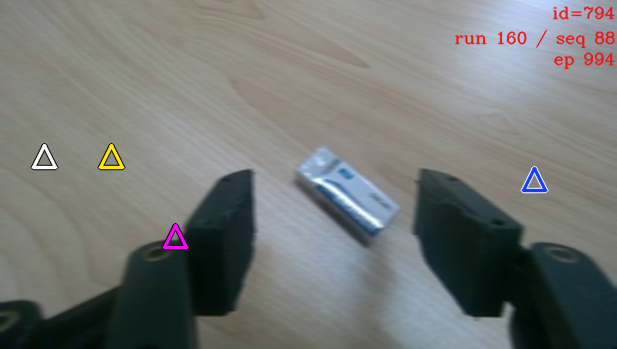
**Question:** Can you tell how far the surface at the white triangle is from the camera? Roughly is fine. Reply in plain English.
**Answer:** 15 centimeters.

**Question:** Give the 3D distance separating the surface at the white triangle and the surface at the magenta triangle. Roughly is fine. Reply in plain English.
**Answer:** It comes to 8 centimeters.

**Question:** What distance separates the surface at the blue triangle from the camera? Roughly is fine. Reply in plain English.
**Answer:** About 15 centimeters from the camera.

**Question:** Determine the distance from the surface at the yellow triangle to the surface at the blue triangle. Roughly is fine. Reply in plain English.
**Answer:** Roughly 20 centimeters in a straight line.

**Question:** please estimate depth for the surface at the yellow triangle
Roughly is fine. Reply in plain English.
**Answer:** 15 centimeters or so.

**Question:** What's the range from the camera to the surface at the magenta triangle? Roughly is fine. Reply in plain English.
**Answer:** About 13 centimeters from the camera.

